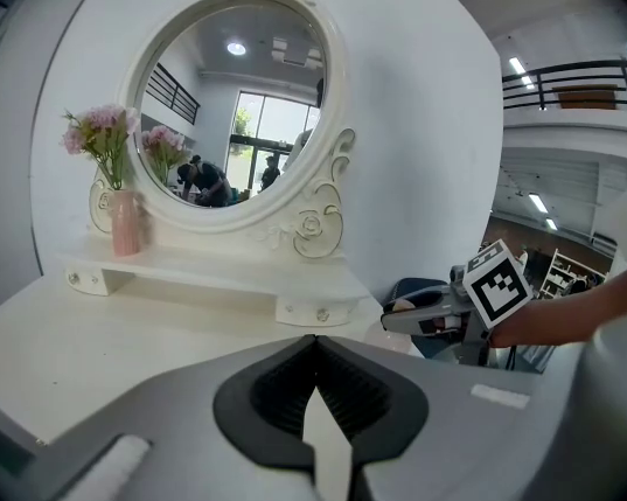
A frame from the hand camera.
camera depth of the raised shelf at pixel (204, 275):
11.3in
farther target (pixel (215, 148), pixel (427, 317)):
Pixel (215, 148)
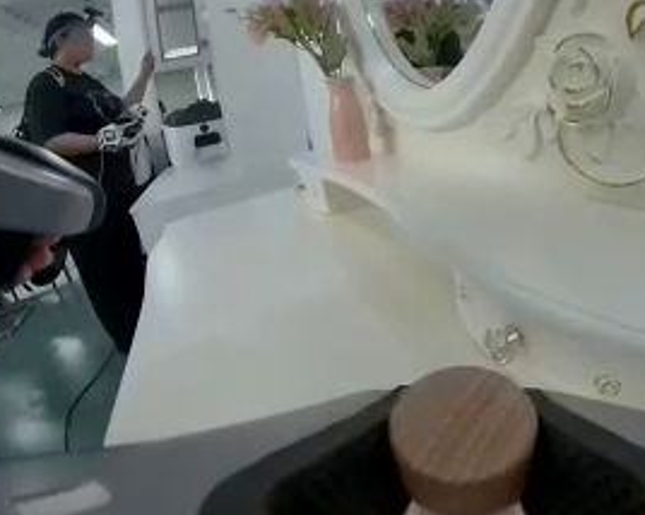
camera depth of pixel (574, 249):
7.1in
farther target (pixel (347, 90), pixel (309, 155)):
Pixel (309, 155)
